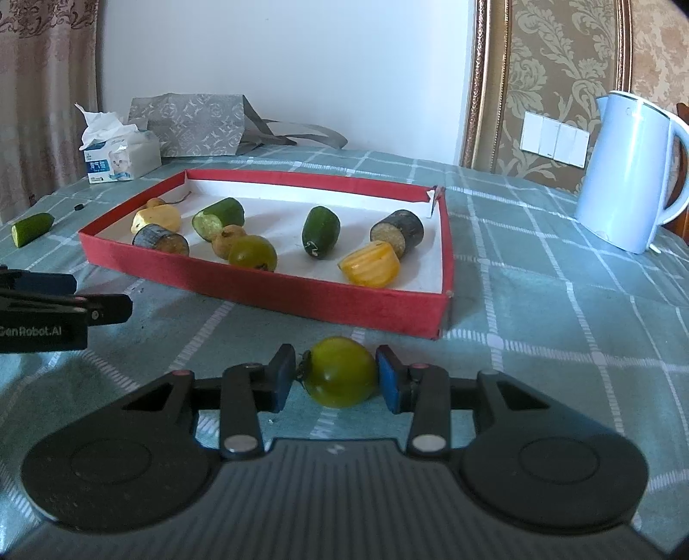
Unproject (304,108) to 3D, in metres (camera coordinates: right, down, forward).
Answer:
(-0.078, -0.426, 0.751)

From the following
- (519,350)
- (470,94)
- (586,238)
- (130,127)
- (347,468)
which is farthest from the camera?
(470,94)

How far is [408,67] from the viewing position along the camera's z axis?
636 millimetres

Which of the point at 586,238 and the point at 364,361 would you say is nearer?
the point at 364,361

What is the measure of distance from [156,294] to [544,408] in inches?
9.57

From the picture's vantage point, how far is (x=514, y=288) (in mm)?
240

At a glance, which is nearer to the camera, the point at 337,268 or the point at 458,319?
the point at 458,319

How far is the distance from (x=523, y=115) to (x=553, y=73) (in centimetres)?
13.3

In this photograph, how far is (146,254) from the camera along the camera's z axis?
207 mm

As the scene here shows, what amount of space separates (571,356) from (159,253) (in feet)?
0.980

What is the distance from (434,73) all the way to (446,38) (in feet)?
0.330

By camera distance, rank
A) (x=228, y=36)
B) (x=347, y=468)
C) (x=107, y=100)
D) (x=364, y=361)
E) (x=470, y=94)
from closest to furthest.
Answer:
1. (x=347, y=468)
2. (x=364, y=361)
3. (x=470, y=94)
4. (x=228, y=36)
5. (x=107, y=100)

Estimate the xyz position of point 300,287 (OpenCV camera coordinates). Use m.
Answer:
(-0.020, 0.008, 0.186)

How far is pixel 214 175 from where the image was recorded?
1.213 ft

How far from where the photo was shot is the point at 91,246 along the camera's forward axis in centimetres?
22.5

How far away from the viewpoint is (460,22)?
539 mm

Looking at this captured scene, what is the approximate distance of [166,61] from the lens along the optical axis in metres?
0.748

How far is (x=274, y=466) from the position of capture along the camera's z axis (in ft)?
0.164

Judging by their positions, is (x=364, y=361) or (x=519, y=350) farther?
(x=519, y=350)

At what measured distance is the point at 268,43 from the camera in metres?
0.675

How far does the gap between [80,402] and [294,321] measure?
145 mm

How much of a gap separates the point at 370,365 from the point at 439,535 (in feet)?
0.311

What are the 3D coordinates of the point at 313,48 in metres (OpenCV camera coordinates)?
(-0.053, -0.564, 0.661)
